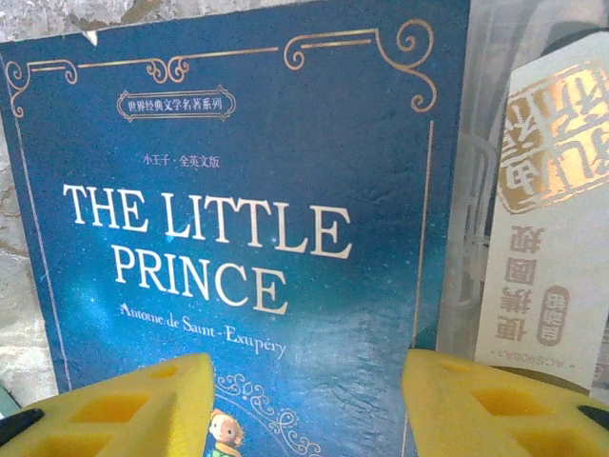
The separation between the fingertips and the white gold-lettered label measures sixty-three millimetres.
